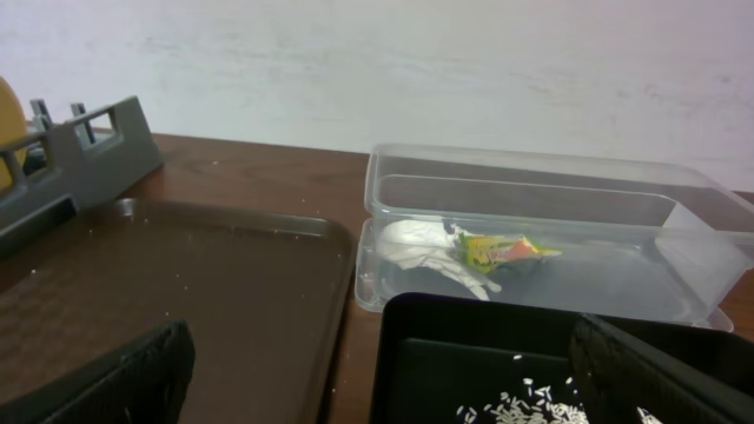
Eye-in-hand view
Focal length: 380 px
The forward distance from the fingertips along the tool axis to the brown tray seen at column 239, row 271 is 0.230 m.
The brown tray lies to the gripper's left.
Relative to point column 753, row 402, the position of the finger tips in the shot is higher.
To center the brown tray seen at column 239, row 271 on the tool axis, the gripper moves 0.127 m left and 0.130 m down.
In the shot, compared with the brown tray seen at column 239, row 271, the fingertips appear lower.
